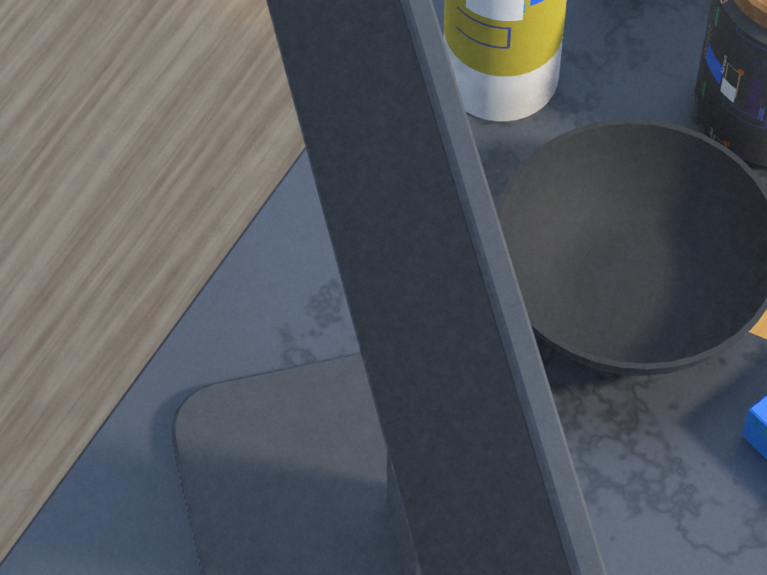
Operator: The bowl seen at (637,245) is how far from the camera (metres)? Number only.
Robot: 1.37
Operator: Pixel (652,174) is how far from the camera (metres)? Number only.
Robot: 1.37
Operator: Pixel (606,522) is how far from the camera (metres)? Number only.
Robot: 1.30
